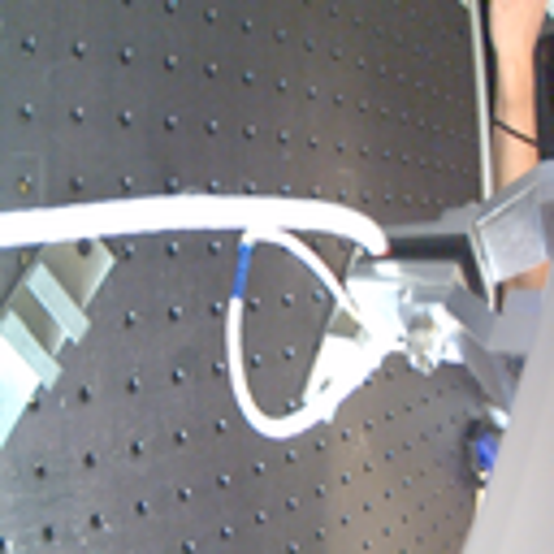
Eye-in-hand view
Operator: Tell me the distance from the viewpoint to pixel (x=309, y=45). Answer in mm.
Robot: 287 mm
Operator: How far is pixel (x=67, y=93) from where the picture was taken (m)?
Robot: 0.195 m
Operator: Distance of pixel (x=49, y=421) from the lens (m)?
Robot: 0.191 m
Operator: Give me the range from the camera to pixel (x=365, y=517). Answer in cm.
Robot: 32.6 cm
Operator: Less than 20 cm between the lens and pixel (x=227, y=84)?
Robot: no
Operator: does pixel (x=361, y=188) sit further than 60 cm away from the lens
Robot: no
